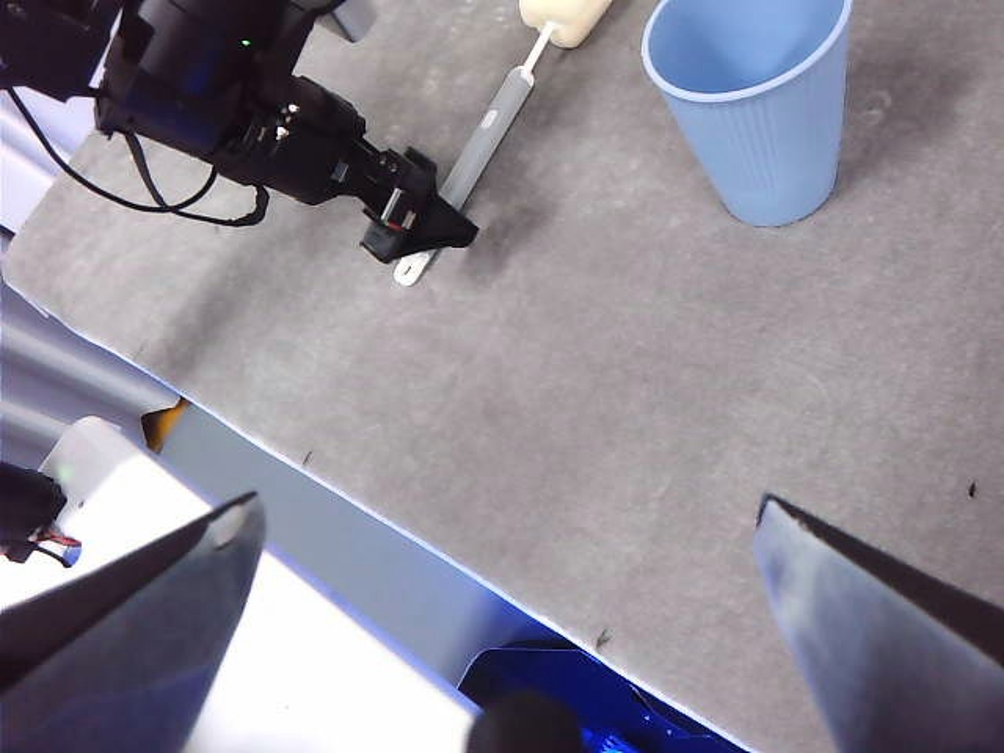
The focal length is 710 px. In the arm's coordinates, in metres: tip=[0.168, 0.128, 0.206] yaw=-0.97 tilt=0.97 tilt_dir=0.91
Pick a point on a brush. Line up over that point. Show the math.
Brush: pixel (488, 140)
Where the gripper would land: (704, 667)
Error right in the image ~ -0.096 m
Error up in the image ~ 0.327 m
Image right, in the arm's axes = (cos(yaw), sin(yaw)) = (cos(-0.97), sin(-0.97)) = (0.565, -0.825)
Image up, in the arm's axes = (-sin(yaw), cos(yaw)) = (0.825, 0.565)
Move = error right * image right + error up * image up = -0.096 * (0.565, -0.825) + 0.327 * (0.825, 0.565) = (0.216, 0.264) m
Goal = tip + move = (0.168, 0.128) + (0.216, 0.264) = (0.384, 0.392) m
Length of the move = sqrt(0.216**2 + 0.264**2) = 0.341 m
Lined up before moving (within 0.02 m)? 0.341 >= 0.02, so no
